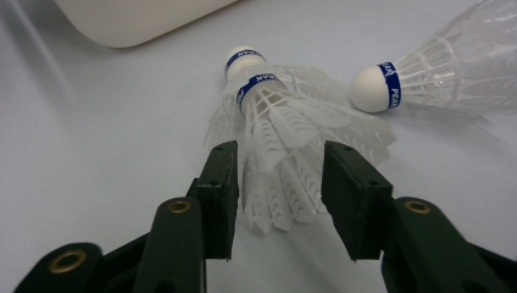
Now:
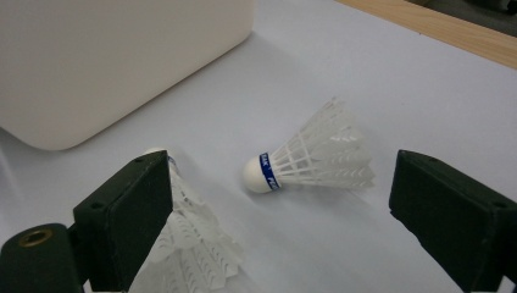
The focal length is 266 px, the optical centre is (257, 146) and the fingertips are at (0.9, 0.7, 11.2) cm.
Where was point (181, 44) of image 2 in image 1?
out of view
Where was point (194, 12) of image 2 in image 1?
out of view
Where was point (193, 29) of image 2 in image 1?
out of view
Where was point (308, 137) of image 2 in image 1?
[458, 38]
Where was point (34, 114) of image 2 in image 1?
out of view
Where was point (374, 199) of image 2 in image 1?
[506, 134]
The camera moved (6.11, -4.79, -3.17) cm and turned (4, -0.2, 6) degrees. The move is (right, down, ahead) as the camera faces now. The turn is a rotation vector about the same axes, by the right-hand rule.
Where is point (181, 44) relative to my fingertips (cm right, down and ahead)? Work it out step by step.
Same point in image 1: out of view, so can't triangulate
Depth ≈ 22.7 cm
Right of the camera = (x - centre x) × depth / focal length = (181 - 257) × 22.7 / 266 = -6.5 cm
Down from the camera = (y - centre y) × depth / focal length = (44 - 146) × 22.7 / 266 = -8.7 cm
From the fingertips = (right, down, depth) - fingertips = (-6.5, -8.7, 22.7) - (0.9, 0.7, 11.2) = (-7.4, -9.4, 11.5) cm
If I closed now, would that point be between the fingertips? no
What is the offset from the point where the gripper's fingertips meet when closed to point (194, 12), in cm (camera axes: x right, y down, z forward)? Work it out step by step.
Same point in image 1: out of view, so can't triangulate
Depth ≈ 21.8 cm
Right of the camera = (x - centre x) × depth / focal length = (194 - 257) × 21.8 / 266 = -5.2 cm
Down from the camera = (y - centre y) × depth / focal length = (12 - 146) × 21.8 / 266 = -11.0 cm
From the fingertips = (right, down, depth) - fingertips = (-5.2, -11.0, 21.8) - (0.9, 0.7, 11.2) = (-6.1, -11.7, 10.6) cm
If I closed now, would that point be between the fingertips? no
